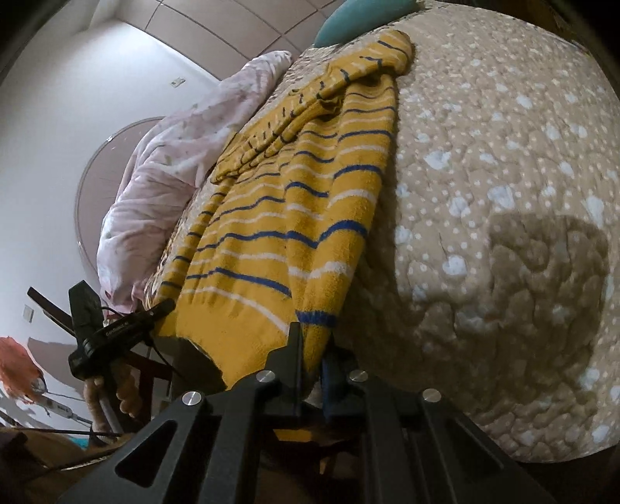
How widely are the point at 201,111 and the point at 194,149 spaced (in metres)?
0.173

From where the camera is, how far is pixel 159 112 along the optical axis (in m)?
1.375

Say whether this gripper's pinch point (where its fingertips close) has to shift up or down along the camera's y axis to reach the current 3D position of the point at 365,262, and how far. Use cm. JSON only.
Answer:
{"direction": "up", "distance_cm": 3.8}

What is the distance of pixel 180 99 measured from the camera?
150.3cm

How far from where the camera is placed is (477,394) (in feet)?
0.245

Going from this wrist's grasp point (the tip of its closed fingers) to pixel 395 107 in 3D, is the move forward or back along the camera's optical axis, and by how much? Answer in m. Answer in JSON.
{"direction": "forward", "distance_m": 0.037}

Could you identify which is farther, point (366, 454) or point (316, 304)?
point (316, 304)

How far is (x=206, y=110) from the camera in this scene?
0.691m

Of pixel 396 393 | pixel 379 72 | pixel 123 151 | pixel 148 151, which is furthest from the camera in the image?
pixel 123 151

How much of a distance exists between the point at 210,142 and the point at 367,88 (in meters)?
0.678

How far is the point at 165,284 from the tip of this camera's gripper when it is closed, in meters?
0.281

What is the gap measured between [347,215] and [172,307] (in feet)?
0.913

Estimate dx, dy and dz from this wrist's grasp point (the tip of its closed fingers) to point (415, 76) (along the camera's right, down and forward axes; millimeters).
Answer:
(111, -229, 37)

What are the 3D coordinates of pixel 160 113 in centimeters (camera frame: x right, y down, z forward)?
(-119.8, -125.3, 138.1)

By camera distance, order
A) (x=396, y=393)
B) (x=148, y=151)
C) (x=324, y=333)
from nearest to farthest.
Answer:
(x=396, y=393) → (x=324, y=333) → (x=148, y=151)

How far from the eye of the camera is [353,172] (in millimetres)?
139

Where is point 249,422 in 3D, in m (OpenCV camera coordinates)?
(-0.016, 0.045, 0.055)

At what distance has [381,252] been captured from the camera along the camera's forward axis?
12.5 centimetres

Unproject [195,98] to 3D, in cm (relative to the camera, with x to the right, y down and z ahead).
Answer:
(-102.1, -153.6, 160.9)

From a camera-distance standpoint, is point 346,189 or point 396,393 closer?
point 396,393

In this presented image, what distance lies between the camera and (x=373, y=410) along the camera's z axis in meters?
0.060

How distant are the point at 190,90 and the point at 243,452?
98.20 inches

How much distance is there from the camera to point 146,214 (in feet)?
2.191

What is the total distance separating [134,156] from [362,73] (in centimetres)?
94.4

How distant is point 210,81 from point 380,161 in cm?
257.9

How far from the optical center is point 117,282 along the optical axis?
23.72 inches
